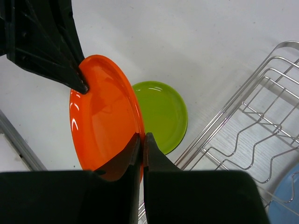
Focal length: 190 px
the orange plate located at 100,123 range from camera ... 212 mm
distance between pixel 176,105 and the orange plate located at 100,123 ... 180 mm
distance from camera to pixel 45,71 ... 205 mm
distant one of pixel 169,51, pixel 258,90 ... pixel 169,51
pixel 16,110 rearward offset from pixel 216,58 ... 98 mm
pixel 242,48 depth ... 365 mm
